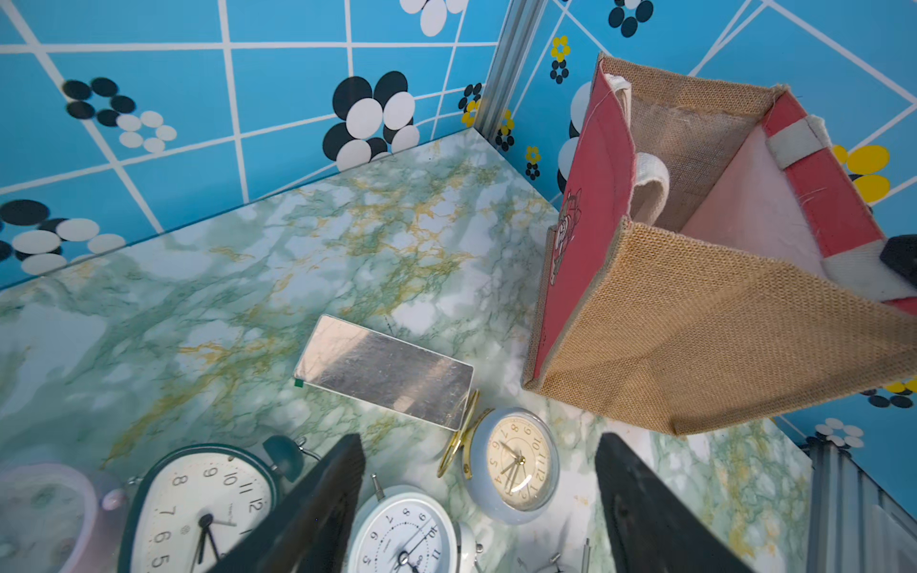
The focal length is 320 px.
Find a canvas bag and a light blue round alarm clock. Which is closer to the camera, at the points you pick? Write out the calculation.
Canvas bag: at (708, 331), depth ≈ 22.4 cm
Light blue round alarm clock: at (511, 464), depth ≈ 28.1 cm
Depths: 22.4 < 28.1
Closer: canvas bag
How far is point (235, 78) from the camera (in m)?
0.307
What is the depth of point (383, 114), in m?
0.465
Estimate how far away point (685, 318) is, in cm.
22.0
